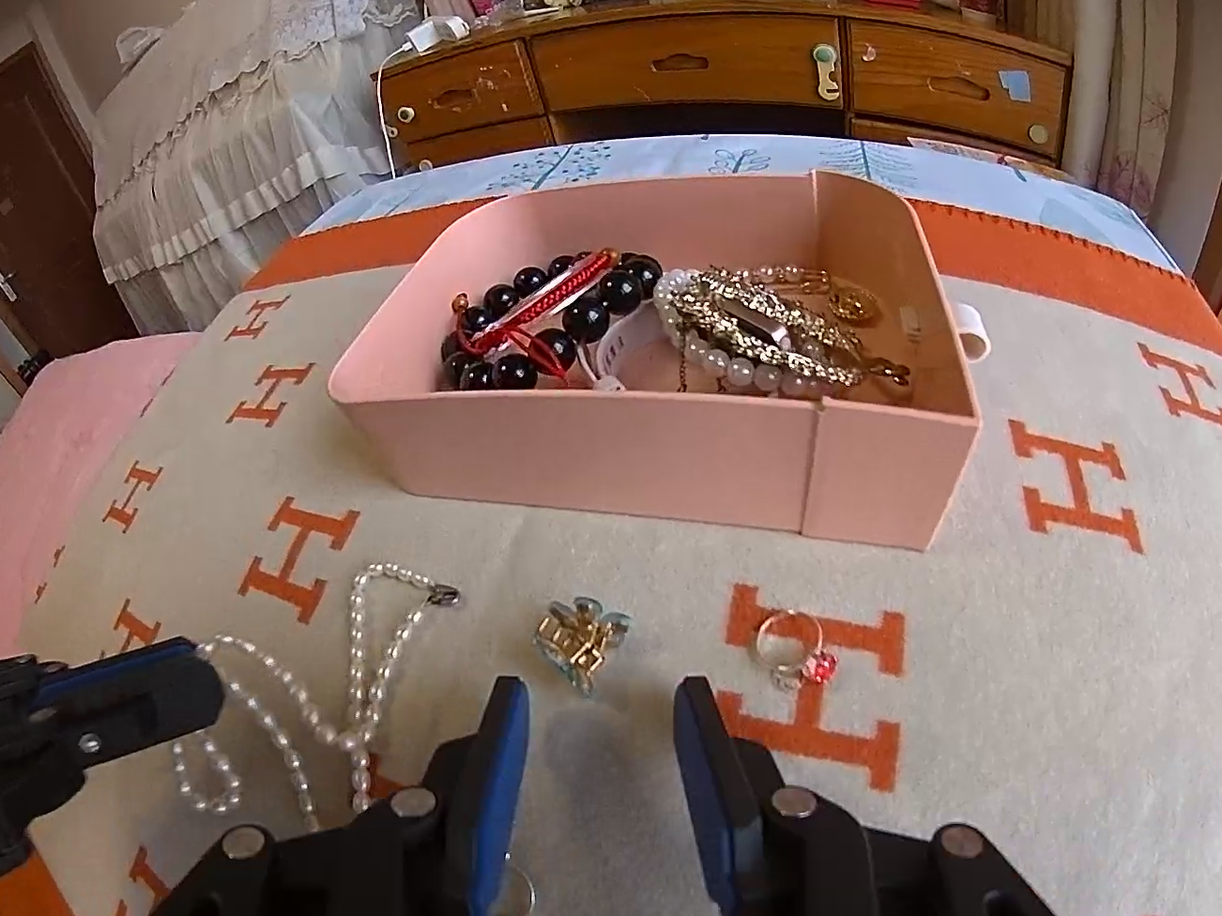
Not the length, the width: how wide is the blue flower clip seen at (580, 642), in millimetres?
Best guess: 19mm.
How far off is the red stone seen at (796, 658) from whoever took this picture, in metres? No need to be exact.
Maybe 0.13m.
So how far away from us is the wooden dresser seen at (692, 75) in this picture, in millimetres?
It's about 649mm away.
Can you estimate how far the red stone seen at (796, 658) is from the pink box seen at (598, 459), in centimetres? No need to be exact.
They're about 7cm apart.
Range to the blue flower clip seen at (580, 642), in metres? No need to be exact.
Roughly 0.13m from the viewpoint.
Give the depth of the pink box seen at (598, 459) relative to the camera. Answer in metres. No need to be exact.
The camera is 0.15m from the pink box seen at (598, 459).
